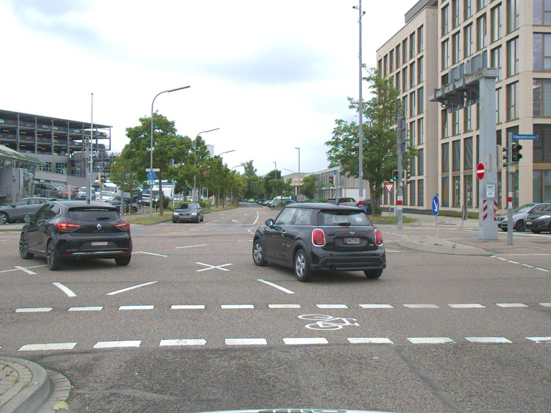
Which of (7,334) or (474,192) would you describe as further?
(474,192)

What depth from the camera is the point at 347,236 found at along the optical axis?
10014 millimetres

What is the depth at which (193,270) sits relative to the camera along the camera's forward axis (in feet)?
38.6

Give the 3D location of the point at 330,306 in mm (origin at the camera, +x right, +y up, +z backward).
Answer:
(794, -1380, -8024)

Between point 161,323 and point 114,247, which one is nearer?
point 161,323

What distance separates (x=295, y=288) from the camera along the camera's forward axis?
9.59 metres

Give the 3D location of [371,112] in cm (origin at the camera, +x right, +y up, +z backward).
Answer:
(811, 761, -4716)

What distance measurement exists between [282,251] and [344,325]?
183 inches

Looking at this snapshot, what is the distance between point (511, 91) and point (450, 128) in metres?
11.0

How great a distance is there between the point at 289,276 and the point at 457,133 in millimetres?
50460

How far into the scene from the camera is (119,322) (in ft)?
22.9

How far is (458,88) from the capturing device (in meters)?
22.1

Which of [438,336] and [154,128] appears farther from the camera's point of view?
[154,128]

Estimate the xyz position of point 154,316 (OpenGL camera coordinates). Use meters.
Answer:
(-1.59, -1.38, -7.29)

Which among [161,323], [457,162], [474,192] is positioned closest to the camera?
[161,323]

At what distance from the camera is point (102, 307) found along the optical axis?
783 centimetres

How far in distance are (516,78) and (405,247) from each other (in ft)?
113

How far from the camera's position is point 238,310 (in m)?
7.78

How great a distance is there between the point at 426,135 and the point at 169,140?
34.7 meters

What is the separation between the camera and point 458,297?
29.4 feet

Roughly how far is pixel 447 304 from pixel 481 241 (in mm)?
11494

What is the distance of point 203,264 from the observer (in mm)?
12834

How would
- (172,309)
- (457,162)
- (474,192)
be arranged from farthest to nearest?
1. (457,162)
2. (474,192)
3. (172,309)
